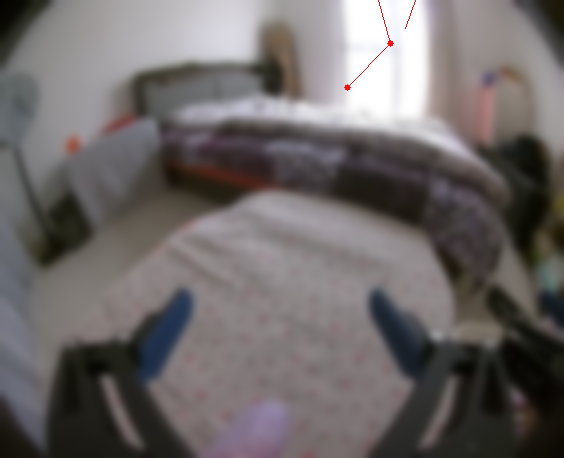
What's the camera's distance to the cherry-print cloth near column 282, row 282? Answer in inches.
14.4
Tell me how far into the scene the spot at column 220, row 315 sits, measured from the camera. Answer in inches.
12.4
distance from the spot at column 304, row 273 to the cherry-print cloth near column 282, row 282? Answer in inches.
1.7
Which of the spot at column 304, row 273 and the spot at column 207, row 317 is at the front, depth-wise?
spot at column 207, row 317
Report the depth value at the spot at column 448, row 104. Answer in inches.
56.9
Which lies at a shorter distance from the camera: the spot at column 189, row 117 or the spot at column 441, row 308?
spot at column 441, row 308
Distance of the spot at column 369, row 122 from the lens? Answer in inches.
40.6
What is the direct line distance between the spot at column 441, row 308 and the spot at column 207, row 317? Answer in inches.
15.4
